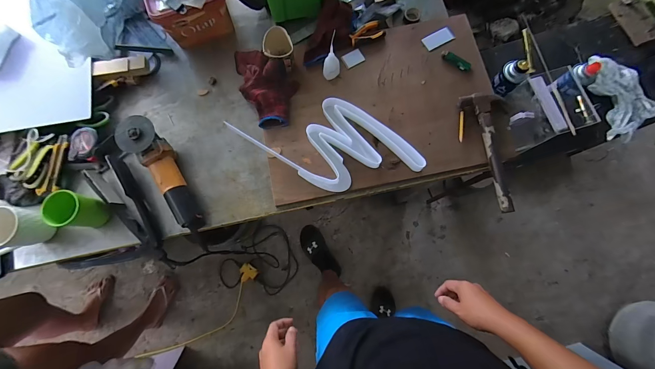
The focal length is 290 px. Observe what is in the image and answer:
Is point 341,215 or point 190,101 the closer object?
point 190,101

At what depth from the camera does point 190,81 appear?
767 millimetres

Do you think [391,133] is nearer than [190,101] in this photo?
Yes

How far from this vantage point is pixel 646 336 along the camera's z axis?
1130 mm

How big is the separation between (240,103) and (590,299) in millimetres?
1711

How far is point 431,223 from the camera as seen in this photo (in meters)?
1.394

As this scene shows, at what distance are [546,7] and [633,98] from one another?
0.930 meters

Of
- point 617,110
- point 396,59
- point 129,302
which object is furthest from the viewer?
point 129,302

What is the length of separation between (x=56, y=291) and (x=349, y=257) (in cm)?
143.4

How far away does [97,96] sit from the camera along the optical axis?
0.735 meters

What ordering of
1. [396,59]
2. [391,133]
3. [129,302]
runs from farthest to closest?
[129,302]
[396,59]
[391,133]

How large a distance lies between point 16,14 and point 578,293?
2263 mm

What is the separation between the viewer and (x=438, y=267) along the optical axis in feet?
4.433

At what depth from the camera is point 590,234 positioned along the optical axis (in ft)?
4.648

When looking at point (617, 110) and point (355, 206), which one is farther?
point (355, 206)

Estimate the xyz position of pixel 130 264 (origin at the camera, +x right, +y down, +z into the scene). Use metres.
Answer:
(-0.934, 0.378, 1.354)

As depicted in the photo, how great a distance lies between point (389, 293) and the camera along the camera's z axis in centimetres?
132.7

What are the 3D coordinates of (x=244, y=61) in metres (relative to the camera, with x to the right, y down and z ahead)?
(-0.216, -0.319, 0.744)

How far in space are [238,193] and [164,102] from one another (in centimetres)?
32.8

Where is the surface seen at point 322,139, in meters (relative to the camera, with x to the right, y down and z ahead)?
(-0.012, -0.107, 0.675)

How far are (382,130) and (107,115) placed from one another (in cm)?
69.6

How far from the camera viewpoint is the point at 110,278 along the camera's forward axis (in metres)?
1.337

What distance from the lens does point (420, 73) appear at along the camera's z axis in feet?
2.402
